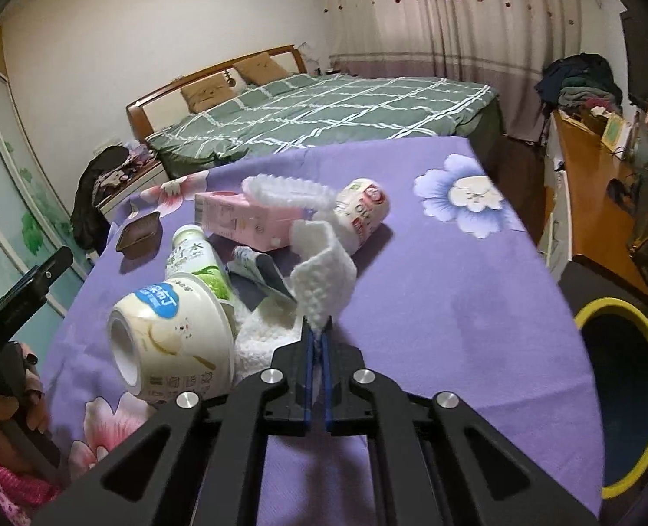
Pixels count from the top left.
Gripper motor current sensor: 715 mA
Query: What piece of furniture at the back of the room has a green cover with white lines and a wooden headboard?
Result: A bed
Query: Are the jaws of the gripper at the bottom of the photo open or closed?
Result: Closed
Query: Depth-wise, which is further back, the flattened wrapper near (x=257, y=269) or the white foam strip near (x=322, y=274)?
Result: flattened wrapper
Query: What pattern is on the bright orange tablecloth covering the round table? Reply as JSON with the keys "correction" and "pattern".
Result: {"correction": "the tablecloth is purple, not orange", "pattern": "large flowers"}
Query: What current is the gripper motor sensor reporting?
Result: 715 mA
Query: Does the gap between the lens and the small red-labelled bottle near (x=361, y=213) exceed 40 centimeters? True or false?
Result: False.
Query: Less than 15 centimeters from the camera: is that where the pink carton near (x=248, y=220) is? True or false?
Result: False.
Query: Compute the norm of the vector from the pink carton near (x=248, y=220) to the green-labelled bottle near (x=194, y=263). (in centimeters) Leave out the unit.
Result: 6.5
